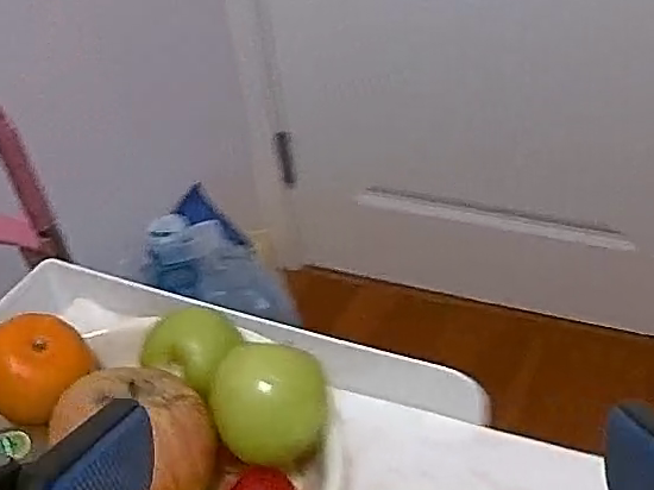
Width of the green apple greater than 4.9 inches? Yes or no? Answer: No.
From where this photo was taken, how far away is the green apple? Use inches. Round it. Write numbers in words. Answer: Fourteen inches.
